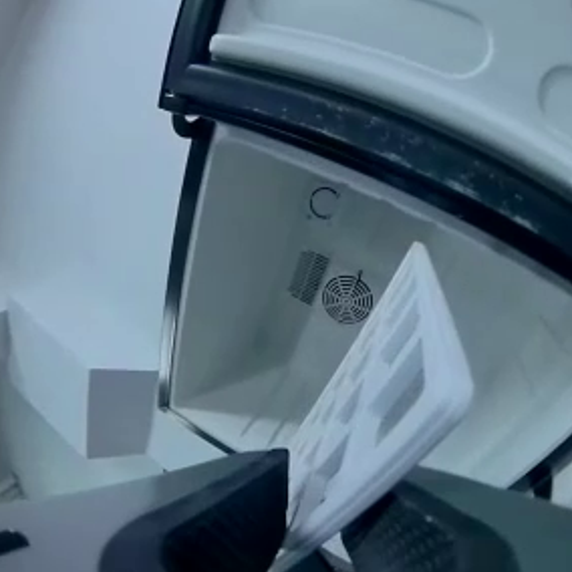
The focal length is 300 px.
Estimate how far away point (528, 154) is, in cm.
12.2
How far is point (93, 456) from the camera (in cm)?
83.8
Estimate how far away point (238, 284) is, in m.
0.401
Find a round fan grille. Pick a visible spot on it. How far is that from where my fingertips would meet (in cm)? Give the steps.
Where the fingertips would meet: at (288, 453), depth: about 10.7 cm
Round fan grille: at (345, 299), depth: about 47.6 cm
Forward = object depth - fingertip depth = 47.6 - 10.7 = 36.9 cm
Right of the fingertips: about 6.7 cm
Down from the fingertips: about -7.1 cm
Straight-line distance = sqrt(forward^2 + right^2 + down^2) = sqrt(36.9^2 + 6.7^2 + (-7.1)^2) = 38.2 cm
